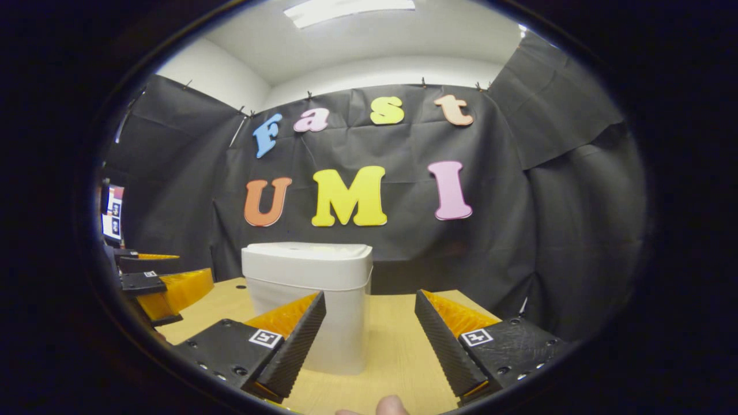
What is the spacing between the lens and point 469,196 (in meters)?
0.71

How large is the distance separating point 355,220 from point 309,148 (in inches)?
20.21

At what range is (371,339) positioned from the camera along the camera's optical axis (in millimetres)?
386

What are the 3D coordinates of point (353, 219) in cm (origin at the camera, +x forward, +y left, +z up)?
(81.4, 7.8, -2.9)

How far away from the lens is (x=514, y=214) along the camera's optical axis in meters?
0.65

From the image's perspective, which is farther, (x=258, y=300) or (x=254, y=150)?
(x=254, y=150)

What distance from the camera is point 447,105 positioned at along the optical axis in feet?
2.57

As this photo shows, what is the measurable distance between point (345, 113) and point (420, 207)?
2.438 ft

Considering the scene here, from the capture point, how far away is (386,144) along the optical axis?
847 mm

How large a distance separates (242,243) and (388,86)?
1.39 m

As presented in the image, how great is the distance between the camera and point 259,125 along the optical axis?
101.4 cm

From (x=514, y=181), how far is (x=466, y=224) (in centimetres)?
35.9

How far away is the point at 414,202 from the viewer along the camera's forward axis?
770mm

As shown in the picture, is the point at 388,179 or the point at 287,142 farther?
the point at 287,142

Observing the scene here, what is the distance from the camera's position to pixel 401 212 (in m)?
0.78

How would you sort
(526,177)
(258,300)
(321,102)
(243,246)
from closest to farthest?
(258,300)
(526,177)
(243,246)
(321,102)

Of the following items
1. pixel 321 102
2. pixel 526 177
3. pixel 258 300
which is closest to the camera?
pixel 258 300

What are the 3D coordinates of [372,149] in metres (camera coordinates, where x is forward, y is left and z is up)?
(0.852, -0.005, 0.361)

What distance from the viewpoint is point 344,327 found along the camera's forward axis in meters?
0.20

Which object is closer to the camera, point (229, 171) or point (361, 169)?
point (361, 169)

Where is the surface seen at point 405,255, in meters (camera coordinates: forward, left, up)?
(0.742, -0.145, -0.197)

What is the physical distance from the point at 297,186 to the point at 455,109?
978 mm

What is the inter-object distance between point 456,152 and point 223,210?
136.8cm
